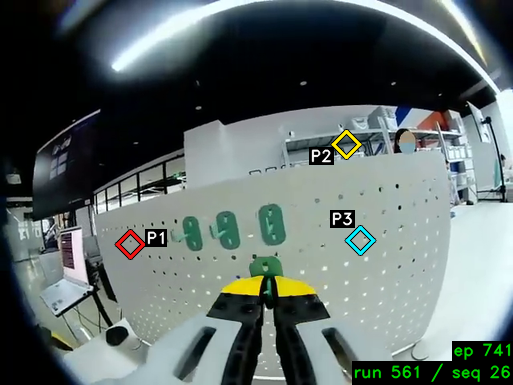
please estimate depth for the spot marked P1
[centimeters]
22.3 centimeters.
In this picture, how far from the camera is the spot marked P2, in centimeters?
255.4 centimeters.
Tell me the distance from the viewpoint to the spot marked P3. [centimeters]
16.6 centimeters.
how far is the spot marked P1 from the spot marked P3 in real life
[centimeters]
35.8 centimeters.
